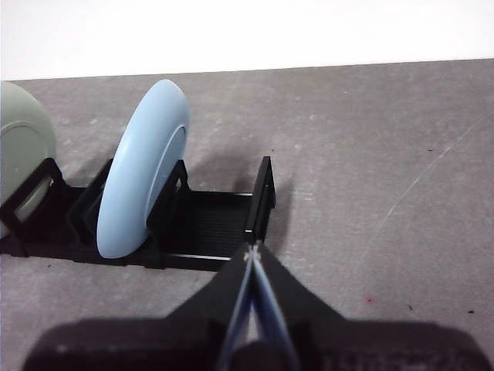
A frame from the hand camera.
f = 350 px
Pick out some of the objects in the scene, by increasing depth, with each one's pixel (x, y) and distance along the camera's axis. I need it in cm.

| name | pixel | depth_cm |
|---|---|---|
| light blue plate | [153, 139] | 30.2 |
| black dish rack | [188, 229] | 43.9 |

